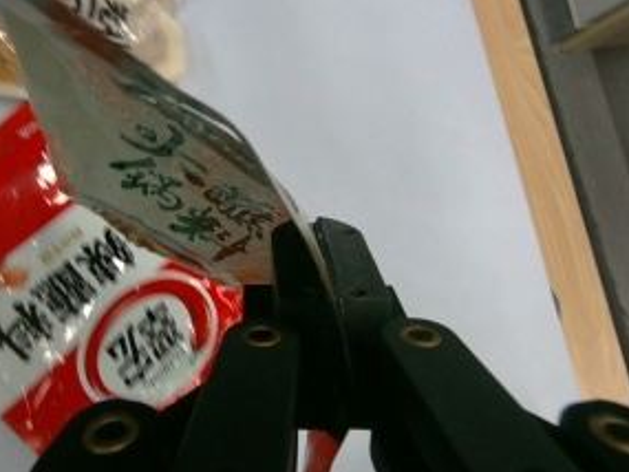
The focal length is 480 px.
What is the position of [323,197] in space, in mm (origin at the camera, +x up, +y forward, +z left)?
(27, 339, -5)

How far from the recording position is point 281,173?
1.072ft

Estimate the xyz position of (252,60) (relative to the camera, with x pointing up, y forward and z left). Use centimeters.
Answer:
(12.3, 33.0, 4.4)

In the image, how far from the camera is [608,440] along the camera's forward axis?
0.184ft

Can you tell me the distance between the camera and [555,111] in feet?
4.56

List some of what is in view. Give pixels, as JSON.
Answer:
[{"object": "pouch", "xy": [146, 162]}]

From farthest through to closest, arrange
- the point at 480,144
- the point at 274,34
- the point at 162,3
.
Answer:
the point at 480,144, the point at 274,34, the point at 162,3

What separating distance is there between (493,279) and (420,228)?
7.7 cm

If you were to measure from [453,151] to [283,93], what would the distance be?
0.490ft

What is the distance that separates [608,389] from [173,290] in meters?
0.41

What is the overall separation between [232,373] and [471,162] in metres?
0.38

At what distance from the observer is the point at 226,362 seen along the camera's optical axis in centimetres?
6.4

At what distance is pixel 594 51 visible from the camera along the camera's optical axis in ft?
4.91

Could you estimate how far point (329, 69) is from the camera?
35.6 cm

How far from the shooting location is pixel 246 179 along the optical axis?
0.10m

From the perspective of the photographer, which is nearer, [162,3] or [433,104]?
[162,3]

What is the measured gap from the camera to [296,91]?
341mm

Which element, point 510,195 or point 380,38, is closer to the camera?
point 380,38
